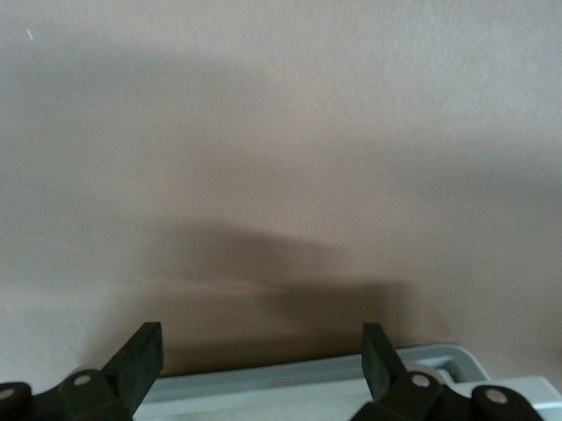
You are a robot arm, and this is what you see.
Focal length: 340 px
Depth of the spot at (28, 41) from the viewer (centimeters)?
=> Maybe 15.6 cm.
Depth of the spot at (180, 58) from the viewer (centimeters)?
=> Maybe 15.8 cm.
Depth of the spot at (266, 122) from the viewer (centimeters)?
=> Maybe 16.9 cm.
